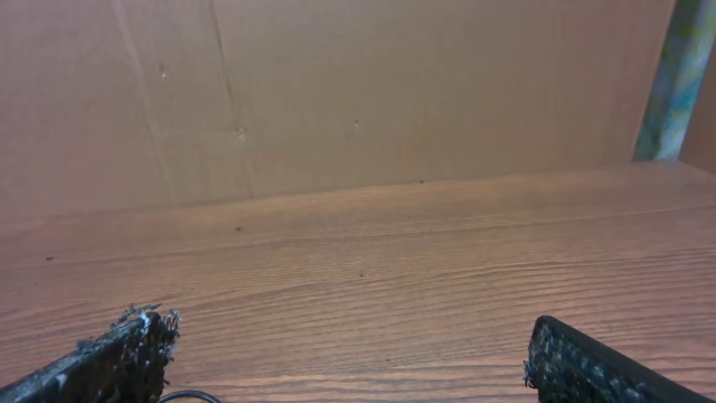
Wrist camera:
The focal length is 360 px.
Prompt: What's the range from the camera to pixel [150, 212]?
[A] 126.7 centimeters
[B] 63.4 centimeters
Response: B

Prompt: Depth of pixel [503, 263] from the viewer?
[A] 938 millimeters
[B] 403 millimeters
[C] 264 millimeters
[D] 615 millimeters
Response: B

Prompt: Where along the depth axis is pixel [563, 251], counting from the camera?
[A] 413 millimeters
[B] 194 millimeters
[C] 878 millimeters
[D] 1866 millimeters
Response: A

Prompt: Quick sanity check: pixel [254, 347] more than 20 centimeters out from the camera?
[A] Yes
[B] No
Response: A

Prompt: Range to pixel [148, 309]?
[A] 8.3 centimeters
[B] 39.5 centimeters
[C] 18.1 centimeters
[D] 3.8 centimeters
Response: B

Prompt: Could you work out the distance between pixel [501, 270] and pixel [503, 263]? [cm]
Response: 1.3 centimeters

